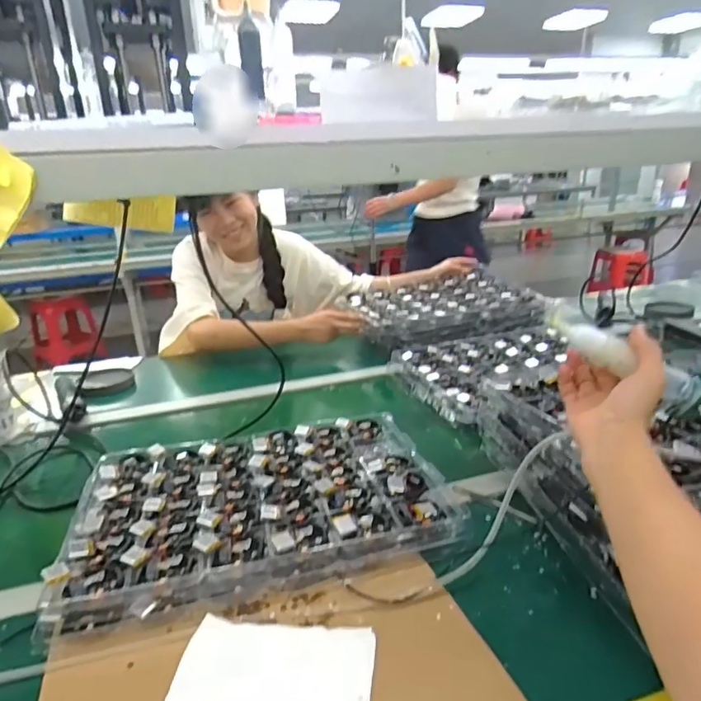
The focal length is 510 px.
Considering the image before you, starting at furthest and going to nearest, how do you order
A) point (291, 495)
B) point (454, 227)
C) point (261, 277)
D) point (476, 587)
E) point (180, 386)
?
point (454, 227) > point (261, 277) > point (180, 386) > point (291, 495) > point (476, 587)

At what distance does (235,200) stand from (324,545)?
2.805 feet

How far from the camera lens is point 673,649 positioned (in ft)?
0.857

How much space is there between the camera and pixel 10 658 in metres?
0.473

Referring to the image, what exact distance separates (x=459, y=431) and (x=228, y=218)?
28.21 inches

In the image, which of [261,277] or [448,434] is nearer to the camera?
[448,434]

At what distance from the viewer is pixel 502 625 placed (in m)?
0.484

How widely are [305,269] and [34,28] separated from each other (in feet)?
3.031

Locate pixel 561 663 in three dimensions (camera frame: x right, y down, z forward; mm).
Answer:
(181, 268, 441)

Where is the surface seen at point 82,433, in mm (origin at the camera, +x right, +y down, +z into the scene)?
(-482, 149, 927)

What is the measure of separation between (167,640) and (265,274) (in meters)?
1.012

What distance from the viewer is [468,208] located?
2.344m

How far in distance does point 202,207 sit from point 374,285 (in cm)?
52.6

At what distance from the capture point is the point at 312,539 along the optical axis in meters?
0.554

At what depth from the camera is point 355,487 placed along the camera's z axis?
2.103ft

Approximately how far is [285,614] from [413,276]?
110.2 centimetres

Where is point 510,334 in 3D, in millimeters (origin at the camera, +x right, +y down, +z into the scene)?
(366, -37, 1181)

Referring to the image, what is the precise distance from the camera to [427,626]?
1.582 feet

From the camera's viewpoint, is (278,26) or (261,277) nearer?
(278,26)

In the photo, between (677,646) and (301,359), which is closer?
(677,646)

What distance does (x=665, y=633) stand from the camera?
26.9 cm

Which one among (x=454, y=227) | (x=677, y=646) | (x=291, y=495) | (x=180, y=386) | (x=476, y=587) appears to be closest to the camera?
(x=677, y=646)

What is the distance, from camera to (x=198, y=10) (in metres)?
0.570
